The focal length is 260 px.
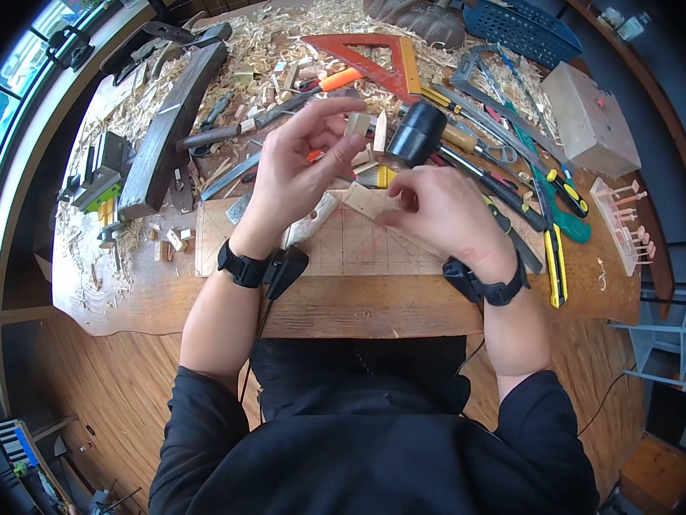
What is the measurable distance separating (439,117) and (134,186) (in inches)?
15.70

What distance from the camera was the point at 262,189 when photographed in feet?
0.73

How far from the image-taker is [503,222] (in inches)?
12.40

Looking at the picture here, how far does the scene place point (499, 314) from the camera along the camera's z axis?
26.5 cm

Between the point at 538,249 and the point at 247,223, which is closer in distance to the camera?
the point at 247,223

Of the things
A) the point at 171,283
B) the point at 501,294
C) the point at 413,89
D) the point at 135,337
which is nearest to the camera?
the point at 501,294

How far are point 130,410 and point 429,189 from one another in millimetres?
2149

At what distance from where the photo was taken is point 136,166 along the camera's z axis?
25.7 cm

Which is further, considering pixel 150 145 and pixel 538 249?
pixel 538 249

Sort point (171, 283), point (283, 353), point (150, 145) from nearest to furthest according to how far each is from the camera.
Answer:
point (150, 145) → point (171, 283) → point (283, 353)

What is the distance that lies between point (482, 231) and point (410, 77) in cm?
27.6

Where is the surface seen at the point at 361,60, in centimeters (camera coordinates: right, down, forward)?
(2.8, -32.6, 34.2)

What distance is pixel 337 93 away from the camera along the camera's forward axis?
36.6 cm

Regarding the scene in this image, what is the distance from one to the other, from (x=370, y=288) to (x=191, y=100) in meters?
0.40

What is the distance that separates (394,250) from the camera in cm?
33.8

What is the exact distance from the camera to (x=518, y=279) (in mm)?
234

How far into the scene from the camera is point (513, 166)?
35.1 centimetres

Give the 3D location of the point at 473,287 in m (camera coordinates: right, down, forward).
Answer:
(0.155, 0.034, 0.284)

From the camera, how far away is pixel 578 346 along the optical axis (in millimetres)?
1076

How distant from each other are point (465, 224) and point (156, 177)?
13.99 inches

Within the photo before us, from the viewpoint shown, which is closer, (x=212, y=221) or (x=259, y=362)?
(x=212, y=221)

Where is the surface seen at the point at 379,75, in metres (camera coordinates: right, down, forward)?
(0.054, -0.288, 0.339)

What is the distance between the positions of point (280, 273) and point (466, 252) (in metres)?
0.20
